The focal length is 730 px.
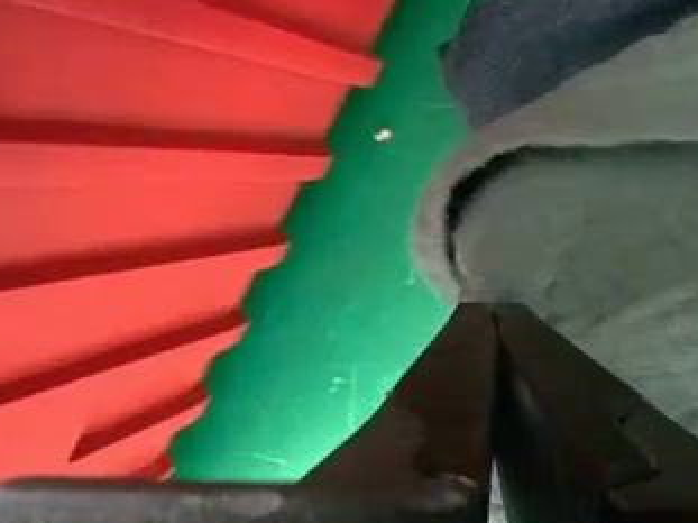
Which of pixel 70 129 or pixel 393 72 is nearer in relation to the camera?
pixel 70 129

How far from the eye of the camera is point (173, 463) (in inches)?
11.27

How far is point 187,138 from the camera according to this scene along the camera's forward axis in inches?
6.42

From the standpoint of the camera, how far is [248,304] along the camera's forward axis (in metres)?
0.262

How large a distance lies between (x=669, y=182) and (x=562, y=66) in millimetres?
47

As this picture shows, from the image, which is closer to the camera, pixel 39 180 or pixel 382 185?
pixel 39 180

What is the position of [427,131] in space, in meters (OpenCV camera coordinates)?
(0.025, -0.040, 0.222)

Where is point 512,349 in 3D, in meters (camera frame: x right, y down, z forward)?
(0.020, 0.010, 0.087)

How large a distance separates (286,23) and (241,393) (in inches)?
5.75

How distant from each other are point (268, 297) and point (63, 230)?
0.116 m

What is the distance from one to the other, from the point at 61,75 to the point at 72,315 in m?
0.062

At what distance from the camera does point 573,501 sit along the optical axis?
0.208 ft

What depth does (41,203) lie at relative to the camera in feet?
0.451

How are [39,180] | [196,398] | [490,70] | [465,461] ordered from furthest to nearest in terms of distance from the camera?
[196,398] → [490,70] → [39,180] → [465,461]

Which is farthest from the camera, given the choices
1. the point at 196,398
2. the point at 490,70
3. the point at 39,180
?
the point at 196,398

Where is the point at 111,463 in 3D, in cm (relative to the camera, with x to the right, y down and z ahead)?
(-7.1, 6.0, 22.7)

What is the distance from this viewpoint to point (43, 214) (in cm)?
14.0

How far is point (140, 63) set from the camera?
136mm

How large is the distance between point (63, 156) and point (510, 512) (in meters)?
0.097

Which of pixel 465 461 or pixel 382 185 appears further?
pixel 382 185

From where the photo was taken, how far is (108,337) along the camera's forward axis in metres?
0.186

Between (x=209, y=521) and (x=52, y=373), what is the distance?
152 millimetres

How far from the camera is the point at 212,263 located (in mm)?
203
